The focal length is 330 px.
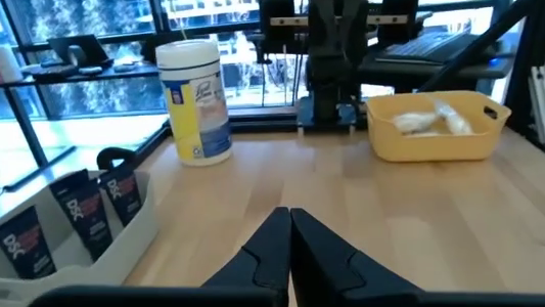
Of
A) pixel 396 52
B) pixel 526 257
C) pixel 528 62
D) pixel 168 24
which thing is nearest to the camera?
pixel 526 257

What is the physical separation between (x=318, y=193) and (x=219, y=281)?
447mm

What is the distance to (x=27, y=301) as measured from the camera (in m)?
0.274

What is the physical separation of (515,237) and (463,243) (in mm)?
59

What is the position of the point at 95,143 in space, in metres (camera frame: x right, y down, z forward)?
(-1.654, -0.091, 3.006)

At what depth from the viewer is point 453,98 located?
24.53 inches

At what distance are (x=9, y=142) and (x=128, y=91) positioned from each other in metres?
1.258

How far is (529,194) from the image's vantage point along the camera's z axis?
0.459 metres

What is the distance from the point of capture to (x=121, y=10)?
10.620 feet

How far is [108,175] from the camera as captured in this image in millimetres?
384

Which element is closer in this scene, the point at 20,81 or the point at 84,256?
the point at 84,256

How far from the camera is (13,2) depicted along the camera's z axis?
10.865 ft

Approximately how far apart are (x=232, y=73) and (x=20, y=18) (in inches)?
92.19

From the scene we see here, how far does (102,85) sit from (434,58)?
11.366 ft

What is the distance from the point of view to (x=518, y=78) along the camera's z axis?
633mm

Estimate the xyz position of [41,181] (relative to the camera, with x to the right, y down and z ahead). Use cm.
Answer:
(-175.5, 21.3, 240.3)

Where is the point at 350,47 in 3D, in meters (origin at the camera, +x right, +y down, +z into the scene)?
(0.099, -0.135, 0.433)

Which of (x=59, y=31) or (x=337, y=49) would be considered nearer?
(x=337, y=49)

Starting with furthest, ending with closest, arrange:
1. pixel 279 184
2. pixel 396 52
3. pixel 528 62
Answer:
pixel 396 52 > pixel 528 62 > pixel 279 184

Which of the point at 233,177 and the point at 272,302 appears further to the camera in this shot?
the point at 233,177

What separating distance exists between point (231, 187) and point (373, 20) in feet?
1.027

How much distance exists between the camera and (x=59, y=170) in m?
2.556

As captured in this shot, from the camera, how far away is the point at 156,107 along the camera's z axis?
136.39 inches
